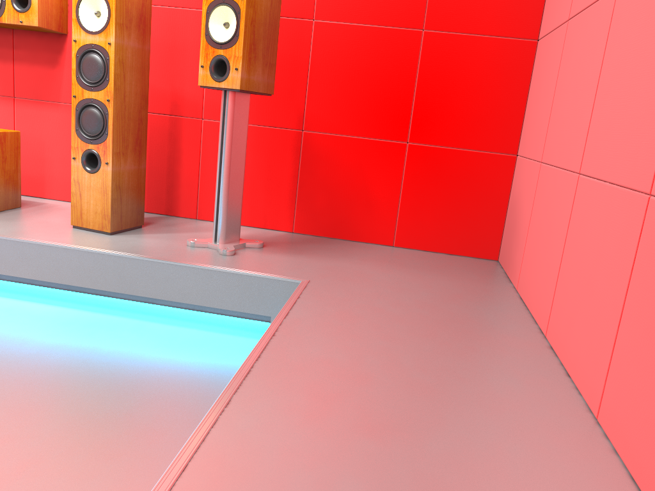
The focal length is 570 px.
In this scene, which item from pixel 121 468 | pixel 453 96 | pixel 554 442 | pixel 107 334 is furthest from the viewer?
pixel 453 96

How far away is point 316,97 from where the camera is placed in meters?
2.66

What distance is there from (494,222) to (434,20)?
3.13 feet

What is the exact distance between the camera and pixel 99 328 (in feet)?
6.73

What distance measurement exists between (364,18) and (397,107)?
16.4 inches

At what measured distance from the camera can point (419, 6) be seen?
251cm

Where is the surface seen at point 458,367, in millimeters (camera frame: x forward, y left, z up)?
(1440, -334, -311)

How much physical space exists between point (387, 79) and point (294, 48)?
46cm

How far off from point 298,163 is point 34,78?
1.40 meters

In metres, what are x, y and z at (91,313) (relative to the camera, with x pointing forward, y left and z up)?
(2.18, 0.91, -0.26)

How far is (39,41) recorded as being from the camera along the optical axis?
2803 mm

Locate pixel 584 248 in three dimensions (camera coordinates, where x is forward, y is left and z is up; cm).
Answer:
(148, -67, -1)

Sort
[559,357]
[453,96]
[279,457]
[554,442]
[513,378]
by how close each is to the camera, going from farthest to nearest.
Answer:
[453,96]
[559,357]
[513,378]
[554,442]
[279,457]

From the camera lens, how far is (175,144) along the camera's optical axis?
2.81 m

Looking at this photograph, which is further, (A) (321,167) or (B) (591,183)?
(A) (321,167)

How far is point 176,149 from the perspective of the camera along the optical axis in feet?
9.23

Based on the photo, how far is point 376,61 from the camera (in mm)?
2588

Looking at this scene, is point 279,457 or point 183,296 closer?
point 279,457

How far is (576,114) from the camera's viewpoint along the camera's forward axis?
173 centimetres

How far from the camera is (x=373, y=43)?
2.57 meters

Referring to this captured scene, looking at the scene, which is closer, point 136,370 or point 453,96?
point 136,370

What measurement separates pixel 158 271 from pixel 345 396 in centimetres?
112

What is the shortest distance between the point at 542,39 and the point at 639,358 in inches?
67.9
